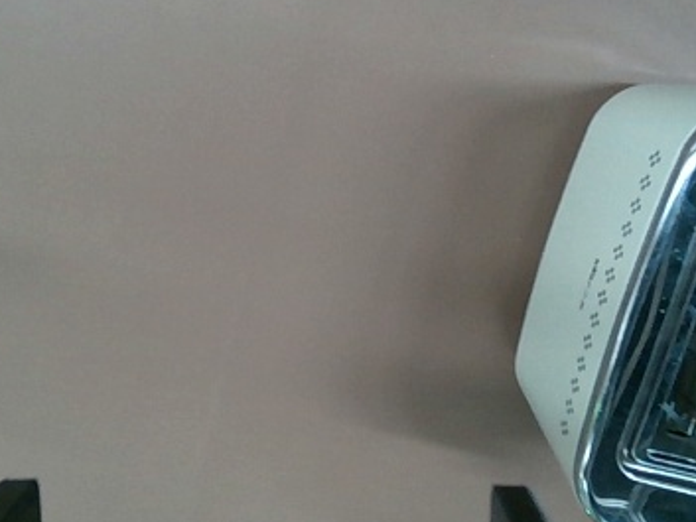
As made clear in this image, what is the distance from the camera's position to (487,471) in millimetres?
605

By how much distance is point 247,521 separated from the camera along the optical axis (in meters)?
0.616

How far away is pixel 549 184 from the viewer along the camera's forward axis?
1.799 ft

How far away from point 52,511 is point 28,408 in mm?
89

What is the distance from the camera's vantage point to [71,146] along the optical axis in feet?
1.770

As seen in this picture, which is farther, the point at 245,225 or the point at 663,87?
the point at 245,225

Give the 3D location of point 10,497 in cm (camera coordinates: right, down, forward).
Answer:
(-6.3, 4.4, 14.2)

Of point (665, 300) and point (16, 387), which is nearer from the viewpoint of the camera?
point (665, 300)

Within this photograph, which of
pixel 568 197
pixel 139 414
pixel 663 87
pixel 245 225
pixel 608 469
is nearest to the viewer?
pixel 608 469

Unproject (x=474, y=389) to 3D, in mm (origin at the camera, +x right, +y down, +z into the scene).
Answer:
(95, 97, 588)

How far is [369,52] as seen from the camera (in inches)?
20.64

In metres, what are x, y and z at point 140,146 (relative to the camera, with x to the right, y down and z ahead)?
(-0.149, -0.082, 0.540)

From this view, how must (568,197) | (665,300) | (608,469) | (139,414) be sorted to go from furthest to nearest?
(139,414) → (568,197) → (608,469) → (665,300)

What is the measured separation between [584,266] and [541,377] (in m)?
0.084

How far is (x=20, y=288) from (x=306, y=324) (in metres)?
0.217

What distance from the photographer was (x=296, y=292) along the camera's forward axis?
0.568 meters

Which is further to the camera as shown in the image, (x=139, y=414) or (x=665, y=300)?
(x=139, y=414)

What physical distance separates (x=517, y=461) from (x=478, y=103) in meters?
0.278

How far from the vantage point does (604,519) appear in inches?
16.66

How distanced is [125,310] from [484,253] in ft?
0.886

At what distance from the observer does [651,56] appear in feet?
1.726

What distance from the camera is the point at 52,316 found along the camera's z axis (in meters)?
0.572

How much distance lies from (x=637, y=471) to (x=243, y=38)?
1.199 ft
